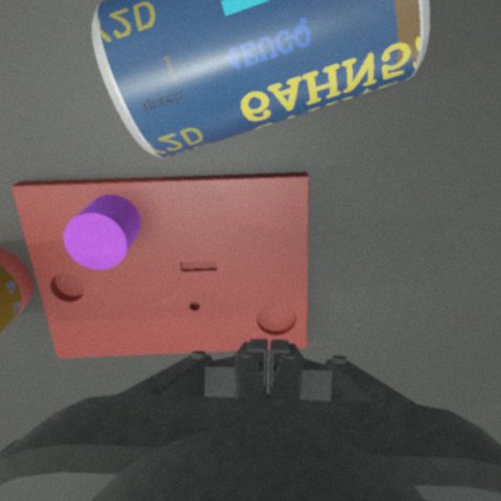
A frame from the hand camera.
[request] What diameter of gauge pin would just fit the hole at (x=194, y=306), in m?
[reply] 0.006
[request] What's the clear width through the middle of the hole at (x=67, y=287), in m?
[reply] 0.019
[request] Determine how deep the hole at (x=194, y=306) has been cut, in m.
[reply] 0.007
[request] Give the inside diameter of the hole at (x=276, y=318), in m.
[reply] 0.025
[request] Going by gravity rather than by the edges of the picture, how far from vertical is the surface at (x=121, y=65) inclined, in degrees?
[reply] 76
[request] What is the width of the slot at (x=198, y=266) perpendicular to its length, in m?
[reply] 0.006
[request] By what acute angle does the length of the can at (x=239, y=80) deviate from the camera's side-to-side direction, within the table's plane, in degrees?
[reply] 18
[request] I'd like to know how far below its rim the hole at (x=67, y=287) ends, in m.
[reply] 0.007
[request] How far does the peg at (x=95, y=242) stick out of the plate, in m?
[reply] 0.031
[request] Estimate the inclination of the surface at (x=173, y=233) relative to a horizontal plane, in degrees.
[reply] 0
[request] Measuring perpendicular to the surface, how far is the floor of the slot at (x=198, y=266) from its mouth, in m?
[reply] 0.004
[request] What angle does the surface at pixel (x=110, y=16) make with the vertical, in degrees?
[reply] 41
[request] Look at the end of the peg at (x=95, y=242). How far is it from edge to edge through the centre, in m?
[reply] 0.030
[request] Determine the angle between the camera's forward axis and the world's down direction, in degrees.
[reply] 24
